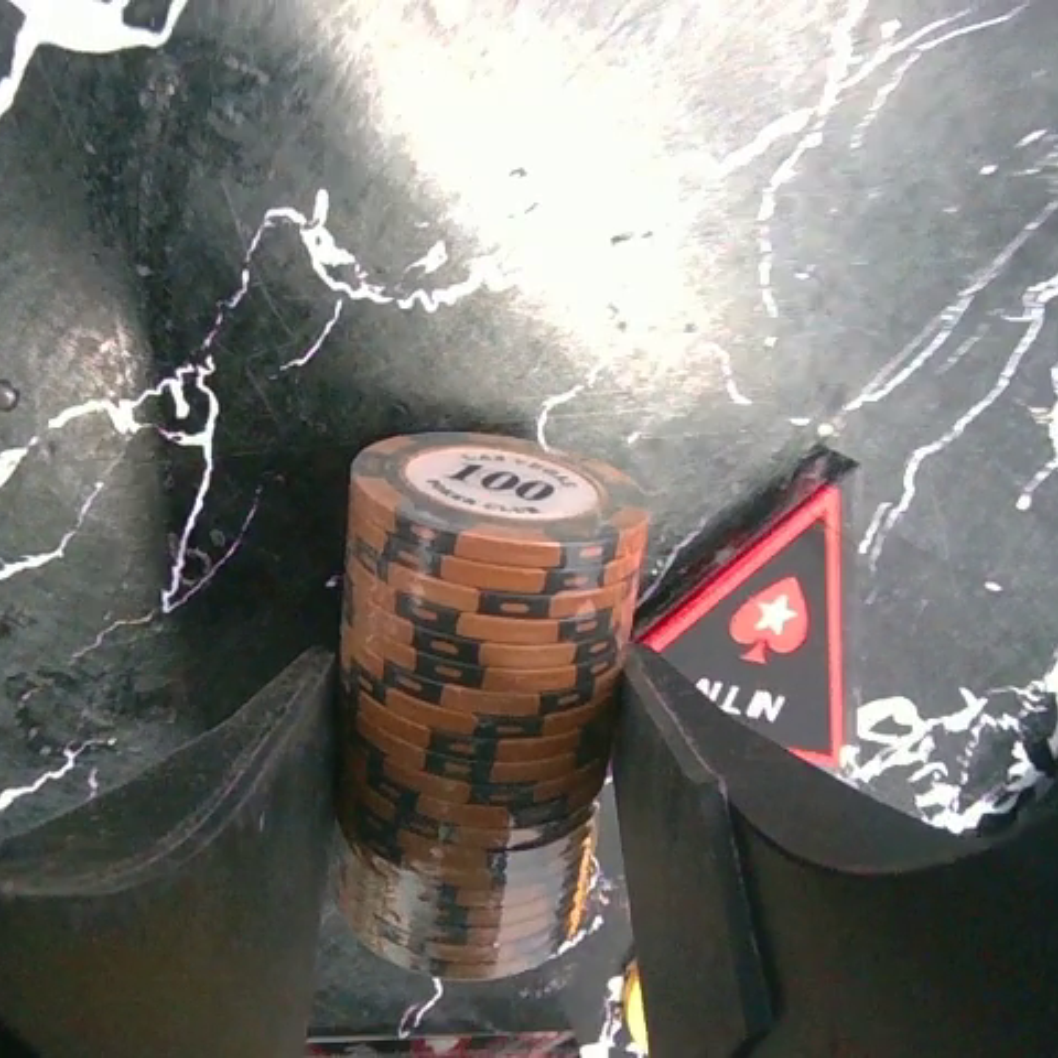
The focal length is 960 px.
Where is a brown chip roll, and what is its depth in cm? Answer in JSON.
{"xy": [490, 640], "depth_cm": 11.7}
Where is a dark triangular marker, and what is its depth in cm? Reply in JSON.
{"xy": [772, 629], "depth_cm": 17.3}
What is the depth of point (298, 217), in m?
0.135
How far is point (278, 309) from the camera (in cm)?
13.9
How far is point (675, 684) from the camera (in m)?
0.121
